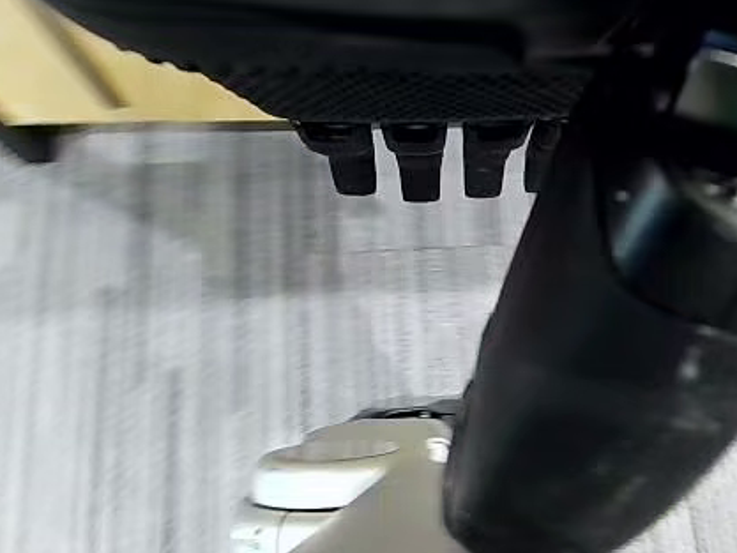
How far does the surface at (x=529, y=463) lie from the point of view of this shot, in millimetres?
approx. 66mm

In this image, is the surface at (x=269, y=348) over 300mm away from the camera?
yes

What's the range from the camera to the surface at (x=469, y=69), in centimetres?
approx. 6.3cm

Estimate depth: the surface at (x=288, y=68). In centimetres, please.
approx. 7.2cm

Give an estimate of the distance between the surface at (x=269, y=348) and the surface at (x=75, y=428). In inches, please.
approx. 8.5in

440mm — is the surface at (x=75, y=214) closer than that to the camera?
no

